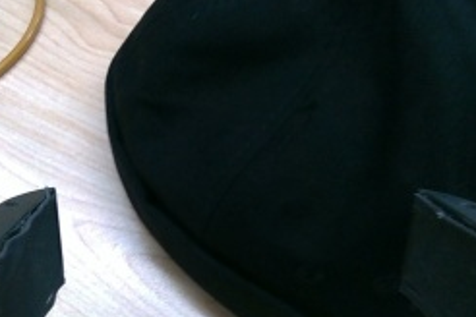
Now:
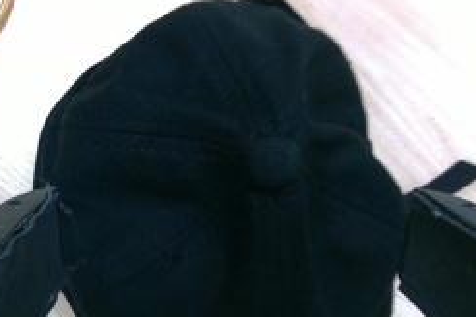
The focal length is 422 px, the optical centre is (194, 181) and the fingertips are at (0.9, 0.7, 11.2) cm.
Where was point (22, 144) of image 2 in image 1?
[77, 125]
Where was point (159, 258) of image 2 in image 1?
[291, 115]
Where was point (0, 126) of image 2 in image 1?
[51, 114]
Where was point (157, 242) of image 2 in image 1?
[282, 104]
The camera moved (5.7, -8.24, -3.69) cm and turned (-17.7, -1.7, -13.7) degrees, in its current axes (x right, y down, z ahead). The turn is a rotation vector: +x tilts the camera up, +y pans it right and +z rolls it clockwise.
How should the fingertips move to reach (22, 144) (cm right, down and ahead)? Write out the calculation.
In image 1: (77, 125)
Lens distortion: small
Corrected for the turn = (77, 125) rotated by (17.7, 1.7, 13.7) degrees = (113, -44)
Parallax in y = -44 - 144 = -188 px
Pixels from centre = -44 - 181 = -225 px
Depth = (focal length * move down - pixels from centre * move ahead) / parallax = (422 * (-8.24) - (-225) * (-3.69)) / (-188) = (-3477.28 - 830.25) / (-188) = -4307.53 / (-188) = 22.9 cm
Right of the camera = (x - centre x) * depth / focal length = (22 - 194) * 22.9 / 422 = -9.3 cm
Down from the camera = (y - centre y) * depth / focal length = (144 - 181) * 22.9 / 422 = -2.0 cm
Offset = (right, down, depth) - fingertips = (-9.3, -2.0, 22.9) - (0.9, 0.7, 11.2) = (-10.2, -2.7, 11.7) cm
Between the fingers? no
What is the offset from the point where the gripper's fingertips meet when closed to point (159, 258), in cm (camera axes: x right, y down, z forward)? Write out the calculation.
In image 1: (291, 115)
Lens distortion: small
Corrected for the turn = (291, 115) rotated by (17.7, 1.7, 13.7) degrees = (345, 1)
Parallax in y = 1 - 258 = -257 px
Pixels from centre = 1 - 181 = -180 px
Depth = (focal length * move down - pixels from centre * move ahead) / parallax = (422 * (-8.24) - (-180) * (-3.69)) / (-257) = (-3477.28 - 664.2) / (-257) = -4141.48 / (-257) = 16.1 cm
Right of the camera = (x - centre x) * depth / focal length = (159 - 194) * 16.1 / 422 = -1.3 cm
Down from the camera = (y - centre y) * depth / focal length = (258 - 181) * 16.1 / 422 = 2.9 cm
Offset = (right, down, depth) - fingertips = (-1.3, 2.9, 16.1) - (0.9, 0.7, 11.2) = (-2.2, 2.2, 4.9) cm
Between the fingers? no
